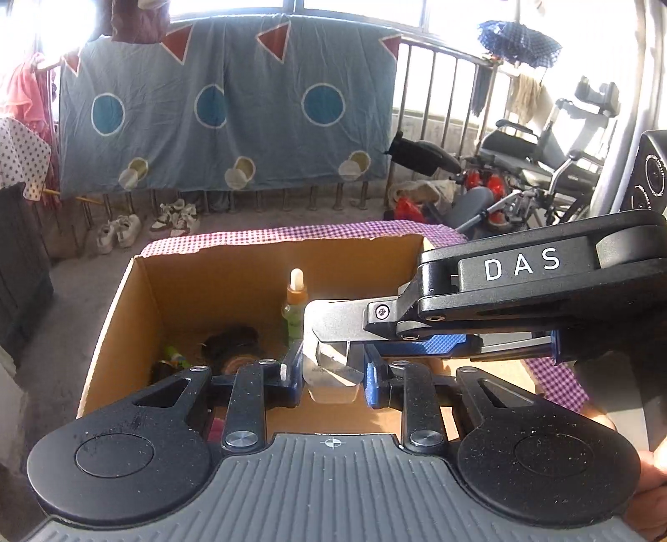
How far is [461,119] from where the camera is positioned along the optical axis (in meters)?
1.470

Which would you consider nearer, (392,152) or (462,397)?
(462,397)

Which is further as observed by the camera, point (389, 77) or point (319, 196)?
point (319, 196)

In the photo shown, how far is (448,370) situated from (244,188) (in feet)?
4.477

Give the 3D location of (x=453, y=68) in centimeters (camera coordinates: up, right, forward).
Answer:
(106.9, 61.4, 127.8)

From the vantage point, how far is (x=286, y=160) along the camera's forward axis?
1384mm

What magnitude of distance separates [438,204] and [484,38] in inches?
33.73

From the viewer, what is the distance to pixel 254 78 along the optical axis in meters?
1.121

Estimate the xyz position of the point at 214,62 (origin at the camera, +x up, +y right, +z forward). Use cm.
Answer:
(89.8, -51.0, 102.8)

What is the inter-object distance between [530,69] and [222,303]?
6.599 ft

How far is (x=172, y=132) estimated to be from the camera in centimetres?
115.9

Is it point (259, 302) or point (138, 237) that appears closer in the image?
point (259, 302)

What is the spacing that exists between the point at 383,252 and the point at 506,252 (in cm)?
24.3

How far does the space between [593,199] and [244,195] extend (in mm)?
1547

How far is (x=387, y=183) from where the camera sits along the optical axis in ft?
5.327

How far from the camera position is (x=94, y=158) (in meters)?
1.082

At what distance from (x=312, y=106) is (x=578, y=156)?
113.4cm

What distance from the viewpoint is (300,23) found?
1.011 m

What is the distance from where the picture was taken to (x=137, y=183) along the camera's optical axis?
1239mm

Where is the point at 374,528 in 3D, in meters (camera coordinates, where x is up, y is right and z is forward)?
(-0.041, 0.006, 0.038)

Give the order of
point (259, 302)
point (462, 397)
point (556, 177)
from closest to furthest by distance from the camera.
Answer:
point (462, 397), point (259, 302), point (556, 177)

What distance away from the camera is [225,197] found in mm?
1448

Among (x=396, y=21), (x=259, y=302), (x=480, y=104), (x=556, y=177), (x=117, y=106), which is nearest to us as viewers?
(x=259, y=302)
